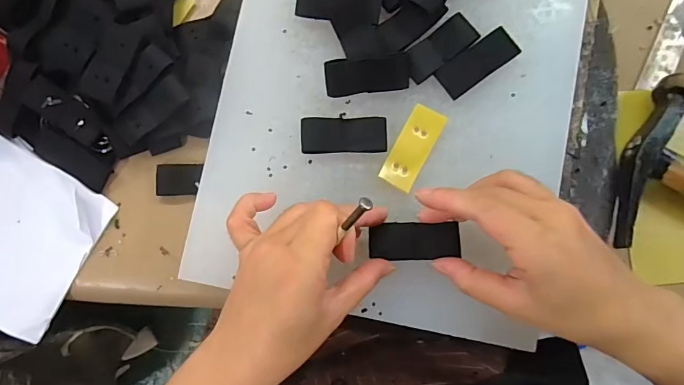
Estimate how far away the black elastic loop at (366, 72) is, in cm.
30.3
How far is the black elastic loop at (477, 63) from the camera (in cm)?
31.0
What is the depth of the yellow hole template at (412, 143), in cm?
30.2
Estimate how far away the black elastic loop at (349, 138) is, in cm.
30.3
